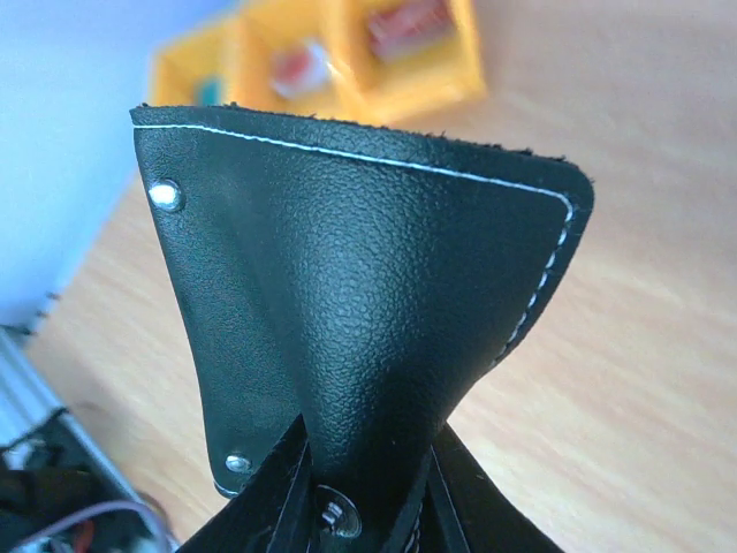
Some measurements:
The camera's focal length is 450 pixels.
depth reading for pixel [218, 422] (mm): 114
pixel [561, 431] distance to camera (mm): 319
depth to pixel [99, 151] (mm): 644
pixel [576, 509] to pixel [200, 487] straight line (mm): 324
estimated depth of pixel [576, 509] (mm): 301
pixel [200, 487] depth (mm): 424
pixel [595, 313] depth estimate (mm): 333
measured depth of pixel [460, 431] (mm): 347
